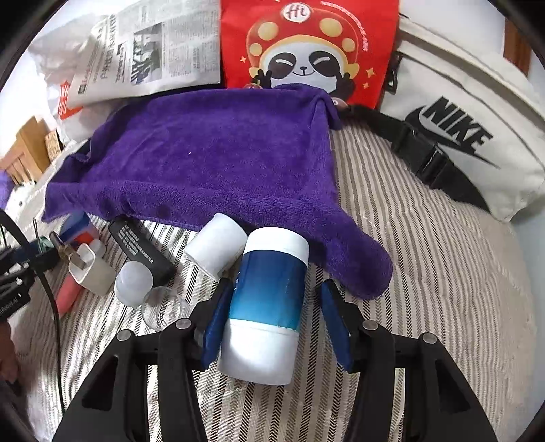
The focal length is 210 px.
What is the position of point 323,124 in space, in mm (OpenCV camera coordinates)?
(45, -101, 177)

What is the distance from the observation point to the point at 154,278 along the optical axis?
0.12 metres

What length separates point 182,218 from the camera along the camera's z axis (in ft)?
0.45

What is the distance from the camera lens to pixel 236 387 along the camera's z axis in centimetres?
8.9

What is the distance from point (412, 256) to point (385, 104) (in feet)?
0.74

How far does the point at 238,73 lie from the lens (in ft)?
0.75

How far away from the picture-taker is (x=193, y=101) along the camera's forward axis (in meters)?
0.24

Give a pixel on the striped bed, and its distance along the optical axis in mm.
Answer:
[425,272], 129 mm

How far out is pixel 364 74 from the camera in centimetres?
20.2

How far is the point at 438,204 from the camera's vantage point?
17.4 cm

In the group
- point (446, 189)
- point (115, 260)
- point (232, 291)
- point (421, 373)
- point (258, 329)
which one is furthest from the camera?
point (446, 189)

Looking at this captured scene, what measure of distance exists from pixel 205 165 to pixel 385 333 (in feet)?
0.62

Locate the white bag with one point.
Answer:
[477, 112]

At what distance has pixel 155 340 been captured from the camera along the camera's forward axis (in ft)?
0.22

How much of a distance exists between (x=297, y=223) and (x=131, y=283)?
103 mm

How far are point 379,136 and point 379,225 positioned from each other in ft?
0.54

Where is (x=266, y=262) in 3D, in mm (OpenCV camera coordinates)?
(-5, 15, 97)

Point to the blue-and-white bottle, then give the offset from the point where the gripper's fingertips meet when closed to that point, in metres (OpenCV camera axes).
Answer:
(268, 306), offset (-0.004, -0.004, -0.043)

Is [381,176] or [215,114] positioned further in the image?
[215,114]

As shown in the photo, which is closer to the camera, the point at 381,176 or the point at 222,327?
the point at 222,327
